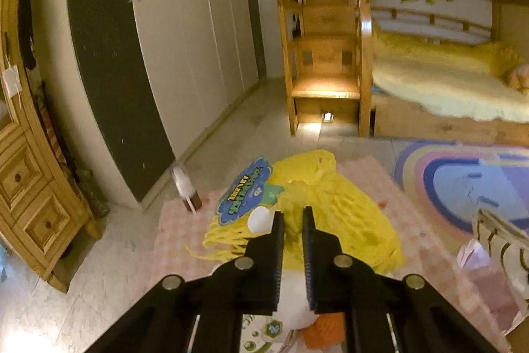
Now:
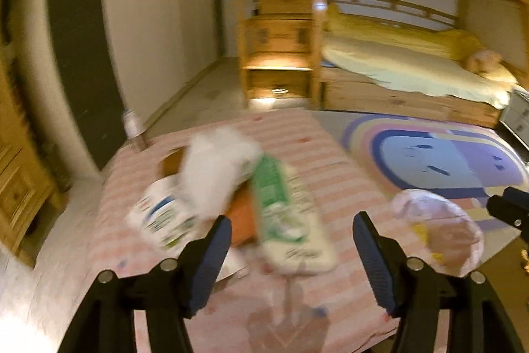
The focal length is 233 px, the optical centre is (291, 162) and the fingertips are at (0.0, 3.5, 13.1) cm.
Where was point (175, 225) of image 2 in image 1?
[255, 330]
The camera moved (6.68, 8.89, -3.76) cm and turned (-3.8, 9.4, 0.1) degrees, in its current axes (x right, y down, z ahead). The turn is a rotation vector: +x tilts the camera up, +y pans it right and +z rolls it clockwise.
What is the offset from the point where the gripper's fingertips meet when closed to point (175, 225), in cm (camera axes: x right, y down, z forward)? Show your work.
Match in image 1: (255, 330)
Lens distortion: too large to triangulate
Estimated depth ≈ 24.2 cm
Right of the camera ≈ -13.7 cm
Down from the camera ≈ 7.3 cm
Offset = (right, down, depth) − fingertips = (-13.7, 7.3, 24.2) − (0.0, 3.5, 13.1) = (-13.7, 3.8, 11.1) cm
If I closed now, would that point be between the fingertips? no
